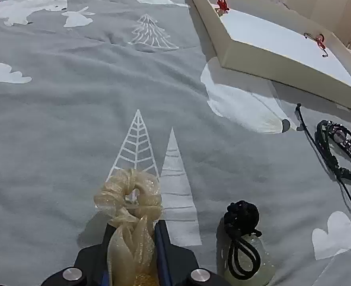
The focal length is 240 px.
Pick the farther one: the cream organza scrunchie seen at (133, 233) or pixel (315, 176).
pixel (315, 176)
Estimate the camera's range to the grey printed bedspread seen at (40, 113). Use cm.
about 15.6 cm
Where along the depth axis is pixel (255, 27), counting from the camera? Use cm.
about 35.5 cm
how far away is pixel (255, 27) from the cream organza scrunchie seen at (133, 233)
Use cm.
about 37.4 cm
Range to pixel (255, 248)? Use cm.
about 13.2 cm
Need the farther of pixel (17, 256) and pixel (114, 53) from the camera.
pixel (114, 53)
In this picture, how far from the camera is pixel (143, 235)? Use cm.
about 9.6 cm
